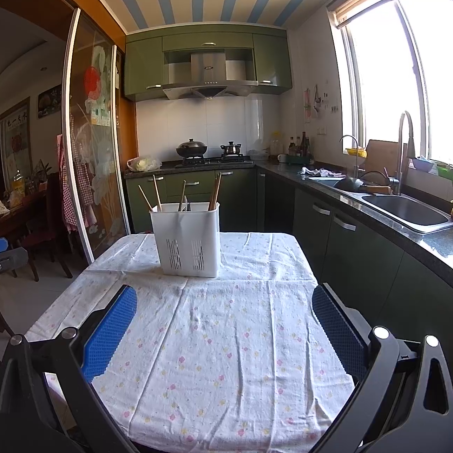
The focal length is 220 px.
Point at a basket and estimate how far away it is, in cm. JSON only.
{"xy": [187, 238], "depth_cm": 44.9}
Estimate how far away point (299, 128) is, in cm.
199.1
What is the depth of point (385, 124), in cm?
103.6
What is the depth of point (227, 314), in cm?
37.2
